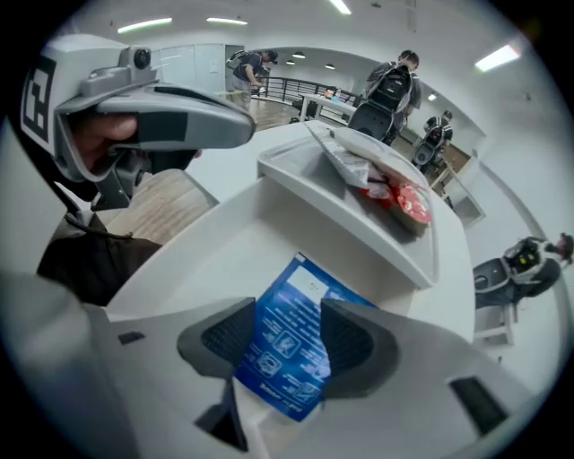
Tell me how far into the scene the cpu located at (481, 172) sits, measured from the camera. This photo doesn't show any cpu.
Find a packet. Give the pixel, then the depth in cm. (295, 305), 10.8 centimeters
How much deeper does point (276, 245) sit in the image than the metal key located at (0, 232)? The camera can't see the metal key from here.
